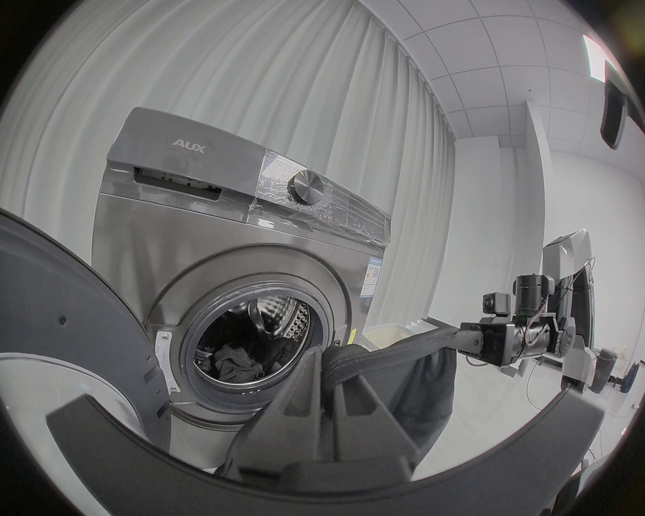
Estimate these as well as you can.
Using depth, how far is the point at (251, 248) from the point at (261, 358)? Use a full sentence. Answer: The distance from the point at (251, 248) to the point at (261, 358) is 17 in.
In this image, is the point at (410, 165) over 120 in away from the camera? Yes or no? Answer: no
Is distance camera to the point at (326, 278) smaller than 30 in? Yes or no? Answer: yes
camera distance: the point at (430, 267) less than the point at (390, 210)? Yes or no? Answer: no
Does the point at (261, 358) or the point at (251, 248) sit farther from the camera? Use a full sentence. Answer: Of the point at (261, 358) and the point at (251, 248), the more remote from the camera is the point at (261, 358).
